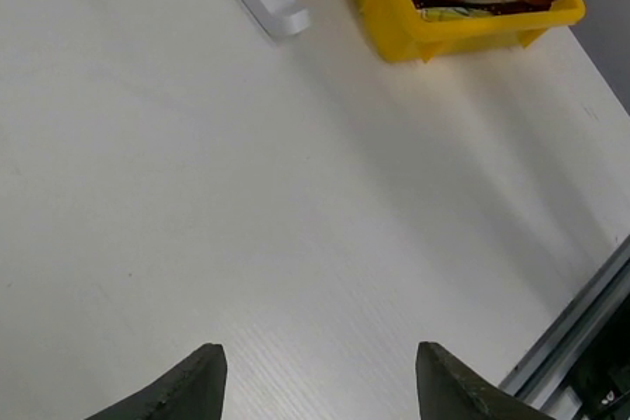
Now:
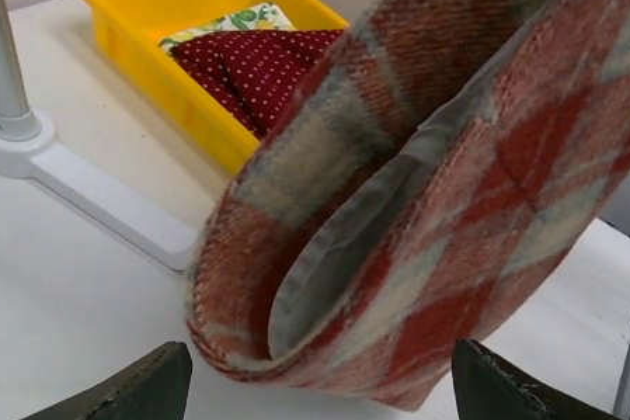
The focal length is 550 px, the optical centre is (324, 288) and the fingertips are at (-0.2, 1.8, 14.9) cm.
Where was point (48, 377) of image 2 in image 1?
[151, 86]
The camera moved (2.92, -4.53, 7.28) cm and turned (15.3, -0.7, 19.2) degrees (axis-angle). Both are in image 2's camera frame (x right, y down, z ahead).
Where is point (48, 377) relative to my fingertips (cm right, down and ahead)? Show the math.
Same point in image 1: (151, 86)
Lens distortion: small
With the camera's turn undone = (151, 86) rotated by (-15.3, 0.7, -19.2) degrees = (136, 301)
Disparity in x = 136 - 48 = 88 px
Pixels from centre = 136 - 324 = -188 px
Depth = (focal length * move right - pixels from centre * move ahead) / disparity = (550 * 2.92 - (-188) * 7.28) / 88 = (1606 - (-1368.64)) / 88 = 2974.64 / 88 = 33.8 cm
Right of the camera ≈ -17.1 cm
Down from the camera ≈ 5.5 cm
Offset = (right, down, depth) - fingertips = (-17.1, 5.5, 33.8) - (-0.2, 1.8, 14.9) = (-16.9, 3.7, 18.9) cm
Between the fingers? no
